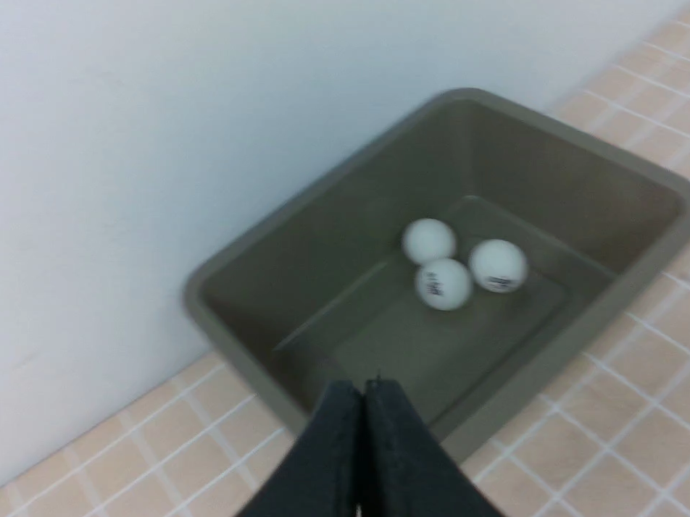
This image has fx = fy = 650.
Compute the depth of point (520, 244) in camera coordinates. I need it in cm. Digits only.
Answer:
53.2
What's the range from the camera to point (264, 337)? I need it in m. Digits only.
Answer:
0.503
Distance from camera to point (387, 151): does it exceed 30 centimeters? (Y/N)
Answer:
Y
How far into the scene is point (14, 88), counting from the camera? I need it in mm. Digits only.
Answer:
335
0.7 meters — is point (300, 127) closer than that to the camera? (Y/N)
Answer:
Y
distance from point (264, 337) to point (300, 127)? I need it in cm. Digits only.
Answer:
16.1
